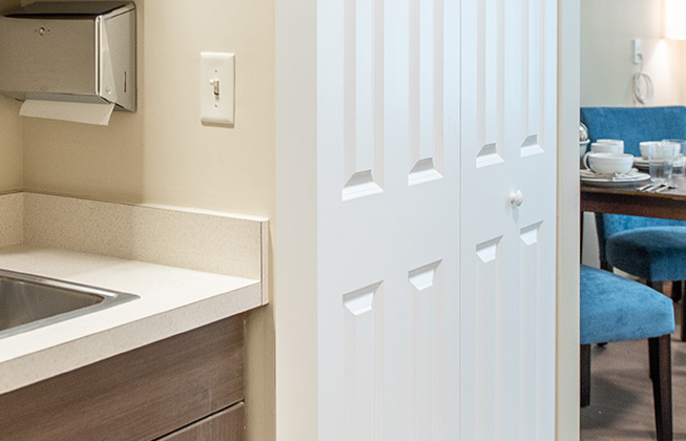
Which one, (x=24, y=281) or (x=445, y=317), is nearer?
(x=24, y=281)

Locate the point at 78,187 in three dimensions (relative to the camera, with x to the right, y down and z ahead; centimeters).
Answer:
(-50, -6, 204)

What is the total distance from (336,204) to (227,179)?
20cm

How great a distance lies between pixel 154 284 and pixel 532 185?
1.14m

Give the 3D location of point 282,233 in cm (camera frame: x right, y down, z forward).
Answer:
(-10, 2, 177)

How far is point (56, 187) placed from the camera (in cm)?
208

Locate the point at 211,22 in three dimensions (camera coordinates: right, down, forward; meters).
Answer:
(-0.22, -0.33, 1.80)

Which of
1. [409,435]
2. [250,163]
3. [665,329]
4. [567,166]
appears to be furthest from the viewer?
[665,329]

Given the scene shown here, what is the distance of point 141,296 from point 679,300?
385 centimetres

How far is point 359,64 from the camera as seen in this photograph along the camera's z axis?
1.92 metres

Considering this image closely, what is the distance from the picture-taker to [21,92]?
1.98 m

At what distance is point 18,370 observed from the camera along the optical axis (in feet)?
4.42

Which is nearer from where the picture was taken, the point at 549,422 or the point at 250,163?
the point at 250,163

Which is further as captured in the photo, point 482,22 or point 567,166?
point 567,166

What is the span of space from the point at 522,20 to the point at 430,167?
1.78ft

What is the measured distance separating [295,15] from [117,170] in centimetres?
46

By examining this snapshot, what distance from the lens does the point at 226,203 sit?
5.97 feet

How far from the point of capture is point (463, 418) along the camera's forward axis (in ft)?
7.73

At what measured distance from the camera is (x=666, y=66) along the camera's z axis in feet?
18.5

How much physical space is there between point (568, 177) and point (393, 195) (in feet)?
2.90

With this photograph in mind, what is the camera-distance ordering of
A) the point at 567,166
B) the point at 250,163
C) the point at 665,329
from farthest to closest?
the point at 665,329 → the point at 567,166 → the point at 250,163

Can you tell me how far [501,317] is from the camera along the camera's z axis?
2.49 m

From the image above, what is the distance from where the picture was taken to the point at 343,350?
193 centimetres
